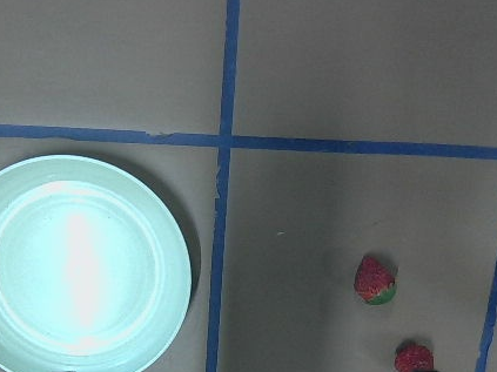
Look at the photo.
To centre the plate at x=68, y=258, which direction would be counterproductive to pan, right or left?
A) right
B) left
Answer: A
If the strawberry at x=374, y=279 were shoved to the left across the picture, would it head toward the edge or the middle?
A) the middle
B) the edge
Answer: A
